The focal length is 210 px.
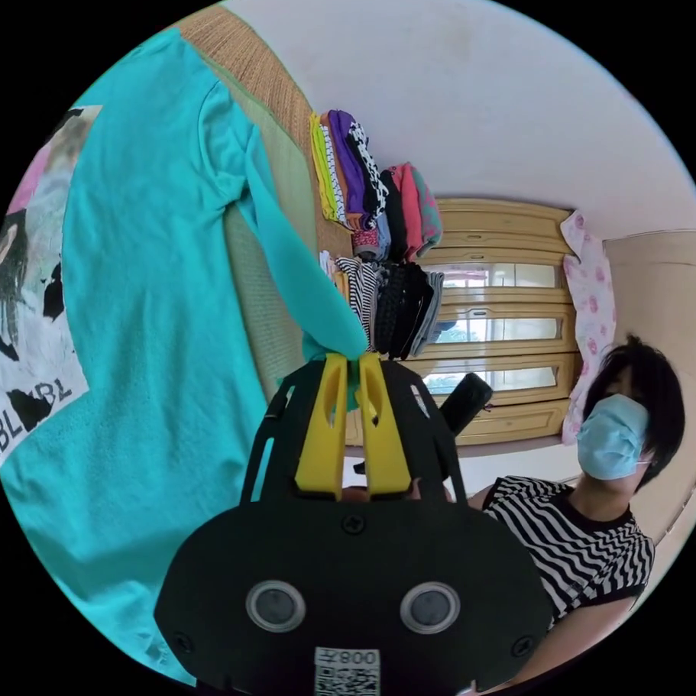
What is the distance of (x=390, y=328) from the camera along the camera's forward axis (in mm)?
915

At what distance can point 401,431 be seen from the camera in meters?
0.076

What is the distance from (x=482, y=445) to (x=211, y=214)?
2158mm

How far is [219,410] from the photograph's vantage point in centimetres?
21.0

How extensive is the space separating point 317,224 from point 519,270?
140.6 cm

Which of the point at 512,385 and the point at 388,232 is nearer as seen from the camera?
the point at 388,232

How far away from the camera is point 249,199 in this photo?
24.1cm

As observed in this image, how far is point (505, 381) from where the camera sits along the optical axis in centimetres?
135.8

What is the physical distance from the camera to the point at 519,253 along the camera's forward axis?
43.50 inches

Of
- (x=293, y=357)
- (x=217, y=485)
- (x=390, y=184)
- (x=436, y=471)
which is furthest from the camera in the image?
(x=390, y=184)

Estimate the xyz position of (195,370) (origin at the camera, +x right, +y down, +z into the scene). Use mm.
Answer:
(-156, 20, 189)

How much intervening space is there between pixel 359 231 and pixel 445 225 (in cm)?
75.1

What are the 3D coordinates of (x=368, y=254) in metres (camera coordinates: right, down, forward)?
(0.091, -0.421, 0.922)

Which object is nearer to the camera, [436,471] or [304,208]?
[436,471]

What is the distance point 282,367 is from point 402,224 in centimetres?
86.1

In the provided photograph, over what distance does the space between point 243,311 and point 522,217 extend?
176.9 cm

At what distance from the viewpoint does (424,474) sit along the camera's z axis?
60 mm

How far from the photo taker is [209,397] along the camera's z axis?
201mm

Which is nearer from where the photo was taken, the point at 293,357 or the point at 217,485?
the point at 217,485

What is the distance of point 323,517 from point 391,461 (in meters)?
0.030

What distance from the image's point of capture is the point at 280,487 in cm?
5.8

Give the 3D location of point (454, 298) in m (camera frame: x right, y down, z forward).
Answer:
(0.710, -0.343, 1.328)

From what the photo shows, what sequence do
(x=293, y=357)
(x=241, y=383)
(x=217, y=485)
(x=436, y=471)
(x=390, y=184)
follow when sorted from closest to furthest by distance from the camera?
1. (x=436, y=471)
2. (x=217, y=485)
3. (x=241, y=383)
4. (x=293, y=357)
5. (x=390, y=184)
